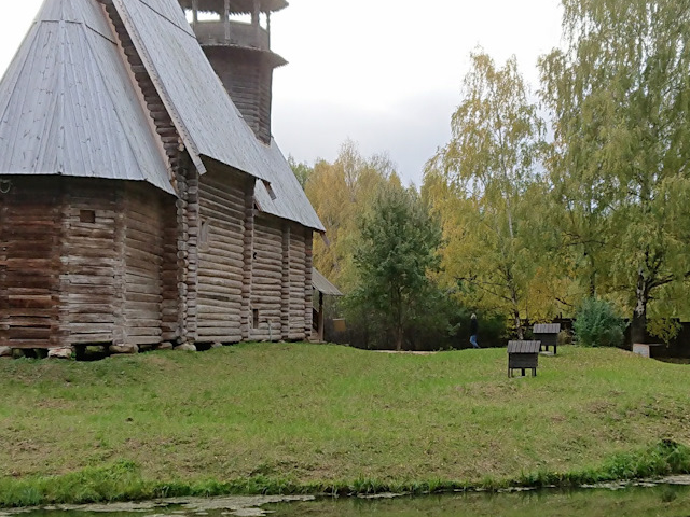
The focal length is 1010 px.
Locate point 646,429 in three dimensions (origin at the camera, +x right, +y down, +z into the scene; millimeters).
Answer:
(5434, 3085, 17687)

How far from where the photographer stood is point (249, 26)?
3307 cm

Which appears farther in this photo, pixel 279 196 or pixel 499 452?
pixel 279 196

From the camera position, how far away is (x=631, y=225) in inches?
1157

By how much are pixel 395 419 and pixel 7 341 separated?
26.5 feet

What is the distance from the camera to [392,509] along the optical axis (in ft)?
43.8

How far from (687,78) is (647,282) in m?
6.31

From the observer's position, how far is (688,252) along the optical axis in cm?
2967

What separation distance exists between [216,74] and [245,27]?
1.94m

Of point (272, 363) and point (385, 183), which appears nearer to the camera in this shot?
point (272, 363)

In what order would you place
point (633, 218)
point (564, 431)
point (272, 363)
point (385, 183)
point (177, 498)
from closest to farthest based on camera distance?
point (177, 498)
point (564, 431)
point (272, 363)
point (633, 218)
point (385, 183)

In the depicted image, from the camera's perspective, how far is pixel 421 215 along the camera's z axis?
39.7 m

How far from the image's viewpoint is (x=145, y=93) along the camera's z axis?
23.9 m

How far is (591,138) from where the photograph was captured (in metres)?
30.5

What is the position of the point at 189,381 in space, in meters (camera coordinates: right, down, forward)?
(-3.06, 2.49, 20.22)

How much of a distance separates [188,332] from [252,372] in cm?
226

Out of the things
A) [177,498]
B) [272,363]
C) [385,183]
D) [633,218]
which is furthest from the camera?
[385,183]

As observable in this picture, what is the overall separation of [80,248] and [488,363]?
1006cm

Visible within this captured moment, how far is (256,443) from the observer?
15733mm

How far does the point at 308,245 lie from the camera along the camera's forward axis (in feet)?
114

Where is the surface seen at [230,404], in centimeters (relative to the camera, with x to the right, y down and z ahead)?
(-208, 271, 1860)

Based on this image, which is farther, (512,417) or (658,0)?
(658,0)

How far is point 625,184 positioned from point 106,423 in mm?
19404
